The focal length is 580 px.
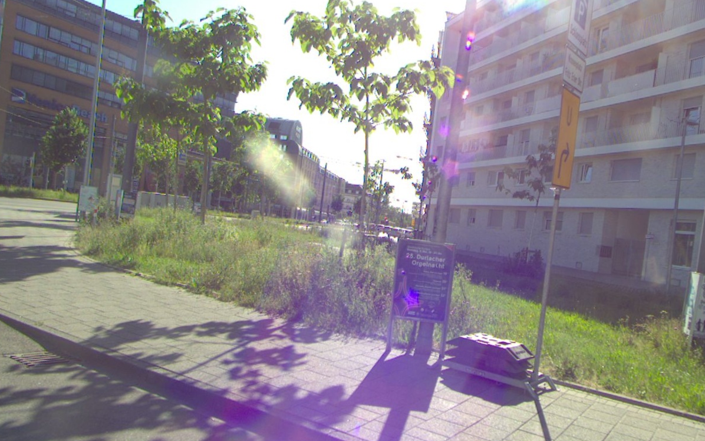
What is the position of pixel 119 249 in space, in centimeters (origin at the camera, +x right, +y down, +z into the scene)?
(-491, 61, 1295)

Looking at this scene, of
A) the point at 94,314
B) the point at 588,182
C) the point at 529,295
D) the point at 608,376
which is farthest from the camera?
the point at 588,182

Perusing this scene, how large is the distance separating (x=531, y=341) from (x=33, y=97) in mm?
90305

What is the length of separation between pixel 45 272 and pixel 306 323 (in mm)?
4815

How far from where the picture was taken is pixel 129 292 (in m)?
8.68

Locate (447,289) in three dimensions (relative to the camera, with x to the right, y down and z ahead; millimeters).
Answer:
(1095, 765, 6575)

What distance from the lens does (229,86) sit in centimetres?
1512

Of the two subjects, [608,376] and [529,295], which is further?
[529,295]

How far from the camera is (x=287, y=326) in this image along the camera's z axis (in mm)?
7466

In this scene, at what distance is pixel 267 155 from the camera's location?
137ft

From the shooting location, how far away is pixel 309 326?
24.5ft

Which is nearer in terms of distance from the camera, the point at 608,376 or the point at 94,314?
the point at 608,376

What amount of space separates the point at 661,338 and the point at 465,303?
3.23m

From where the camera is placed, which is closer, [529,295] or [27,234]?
[529,295]

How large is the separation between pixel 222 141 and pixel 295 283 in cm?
682

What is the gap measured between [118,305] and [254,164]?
33.6 metres

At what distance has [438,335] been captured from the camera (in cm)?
704

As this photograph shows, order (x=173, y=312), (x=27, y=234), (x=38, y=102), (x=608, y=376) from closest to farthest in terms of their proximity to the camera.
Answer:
1. (x=608, y=376)
2. (x=173, y=312)
3. (x=27, y=234)
4. (x=38, y=102)

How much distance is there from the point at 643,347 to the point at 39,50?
9250 cm

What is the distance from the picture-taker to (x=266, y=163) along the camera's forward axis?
42.0m

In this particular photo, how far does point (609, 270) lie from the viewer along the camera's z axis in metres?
33.7

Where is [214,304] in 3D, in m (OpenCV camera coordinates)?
(-1.91, 1.14, 8.36)

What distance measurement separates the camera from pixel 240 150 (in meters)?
40.9
